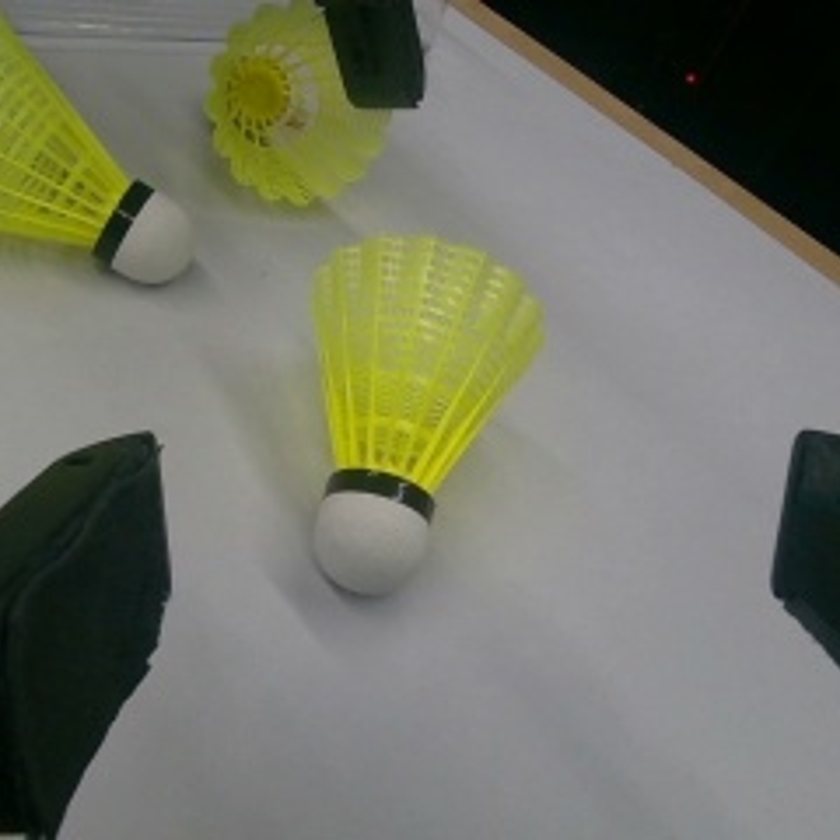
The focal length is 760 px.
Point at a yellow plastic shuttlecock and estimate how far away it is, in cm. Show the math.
Pixel: (425, 309)
Endpoints: (427, 239), (427, 526)
Apparent size = 526 − 239 = 287 px
Actual size ≈ 6.9 cm
Distance = focal length × actual size / apparent size = 760 × 6.9 / 287 = 18.3 cm
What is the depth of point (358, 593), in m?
0.182
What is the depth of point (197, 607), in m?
0.167
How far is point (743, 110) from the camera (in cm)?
164.2
